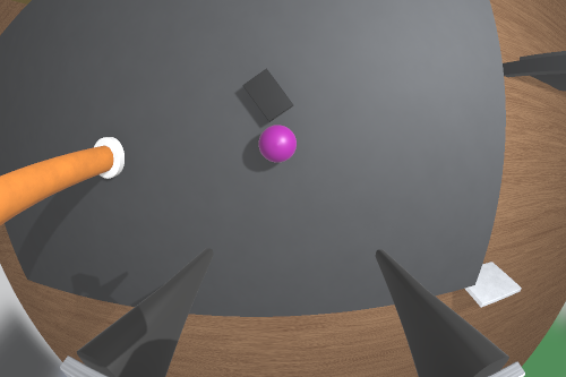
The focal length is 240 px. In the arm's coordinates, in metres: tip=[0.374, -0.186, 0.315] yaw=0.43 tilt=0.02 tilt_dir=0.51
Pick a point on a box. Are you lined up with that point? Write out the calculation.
Box: pixel (267, 95)
Spot straight below the gripper: (292, 162)
Offset right in the image: about -0.040 m
Offset up in the image: about 0.116 m
Image right, in the arm's axes = (cos(yaw), sin(yaw)) = (cos(0.43), sin(0.43)) = (0.909, 0.417)
Image up, in the arm's axes = (-sin(yaw), cos(yaw)) = (-0.417, 0.909)
Move = offset right * image right + offset up * image up = -0.040 * (0.909, 0.417) + 0.116 * (-0.417, 0.909) = (-0.085, 0.089) m
Goal = tip + move = (0.374, -0.186) + (-0.085, 0.089) = (0.289, -0.097) m
Distance to move = sqrt((-0.085)^2 + 0.089^2) = 0.123 m
Lined up (within 0.02 m)? 0.123 >= 0.02, so no
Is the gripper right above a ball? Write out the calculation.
Ball: pixel (277, 143)
Spot straight below the gripper: (292, 162)
Offset right in the image: about -0.021 m
Offset up in the image: about 0.040 m
Image right, in the arm's axes = (cos(yaw), sin(yaw)) = (cos(0.43), sin(0.43)) = (0.909, 0.417)
Image up, in the arm's axes = (-sin(yaw), cos(yaw)) = (-0.417, 0.909)
Move = offset right * image right + offset up * image up = -0.021 * (0.909, 0.417) + 0.040 * (-0.417, 0.909) = (-0.036, 0.028) m
Goal = tip + move = (0.374, -0.186) + (-0.036, 0.028) = (0.338, -0.158) m
Distance to move = sqrt((-0.036)^2 + 0.028^2) = 0.046 m
Lined up (within 0.02 m)? 0.046 >= 0.02, so no
